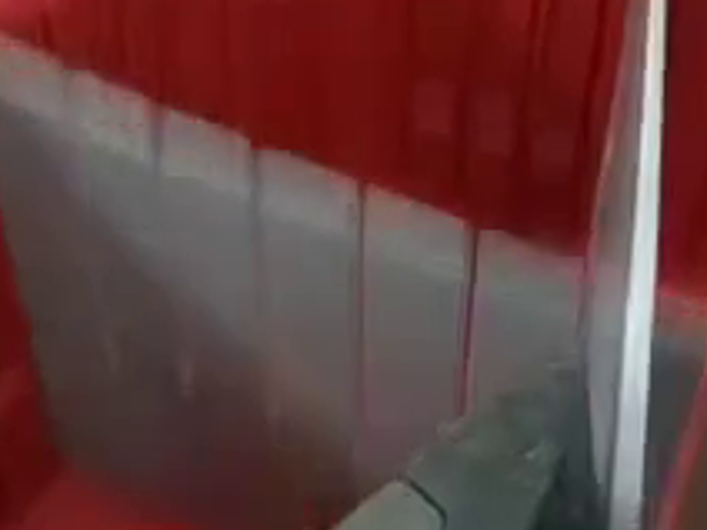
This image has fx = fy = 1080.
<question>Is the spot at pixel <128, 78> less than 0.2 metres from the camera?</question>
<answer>Nope</answer>
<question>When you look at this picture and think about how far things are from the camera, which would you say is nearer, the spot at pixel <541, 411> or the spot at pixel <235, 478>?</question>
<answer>The spot at pixel <541, 411></answer>
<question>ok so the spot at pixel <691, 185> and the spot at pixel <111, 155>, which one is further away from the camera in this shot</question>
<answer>The spot at pixel <691, 185></answer>
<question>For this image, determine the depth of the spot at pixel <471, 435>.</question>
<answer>0.084 metres</answer>
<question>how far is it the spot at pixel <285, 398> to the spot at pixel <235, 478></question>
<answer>0.045 metres</answer>
